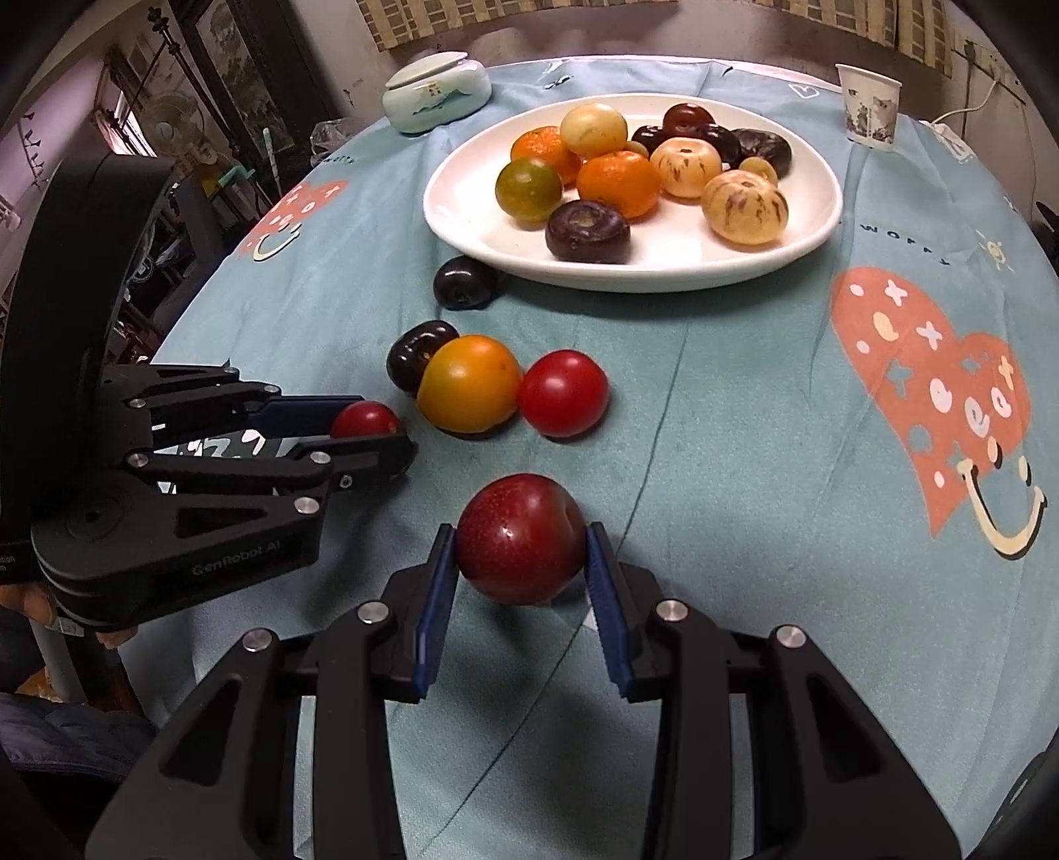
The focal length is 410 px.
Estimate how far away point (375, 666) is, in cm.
6.3
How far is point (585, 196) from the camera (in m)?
0.190
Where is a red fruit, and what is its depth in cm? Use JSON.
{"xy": [520, 532], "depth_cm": 10.2}
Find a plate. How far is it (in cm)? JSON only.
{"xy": [678, 252], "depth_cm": 17.8}
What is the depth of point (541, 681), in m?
0.117
